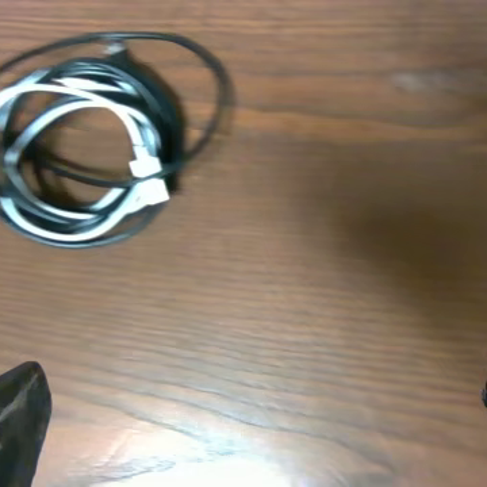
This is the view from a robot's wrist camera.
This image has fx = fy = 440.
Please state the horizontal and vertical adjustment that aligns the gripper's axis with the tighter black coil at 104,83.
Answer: Correction is 9.9 centimetres to the left and 4.8 centimetres up.
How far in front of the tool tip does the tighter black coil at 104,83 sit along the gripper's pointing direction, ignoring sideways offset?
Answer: Estimated 22.1 centimetres.
